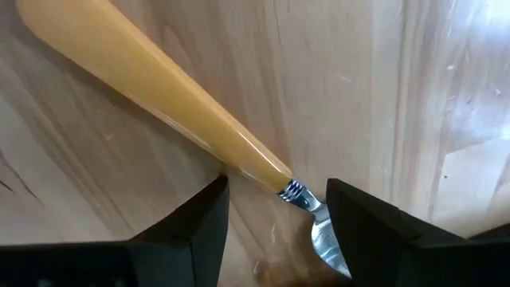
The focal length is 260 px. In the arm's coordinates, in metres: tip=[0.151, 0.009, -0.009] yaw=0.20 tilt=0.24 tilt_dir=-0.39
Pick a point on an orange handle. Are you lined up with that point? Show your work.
Orange handle: pixel (82, 26)
Going straight down, the gripper lands at: (285, 186)
Gap right in the image ≈ -0.057 m
Gap up in the image ≈ 0.064 m
Image right, in the arm's axes = (cos(yaw), sin(yaw)) = (cos(0.20), sin(0.20)) = (0.980, 0.199)
Image up, in the arm's axes = (-sin(yaw), cos(yaw)) = (-0.199, 0.980)
Move = gap right × image right + gap up × image up = -0.057 × (0.980, 0.199) + 0.064 × (-0.199, 0.980) = (-0.069, 0.051) m
Goal = tip + move = (0.151, 0.009) + (-0.069, 0.051) = (0.082, 0.060) m
Distance to move = √((-0.069)² + 0.051²) = 0.086 m
Lined up (within 0.02 m)? 0.086 ≥ 0.02, so no
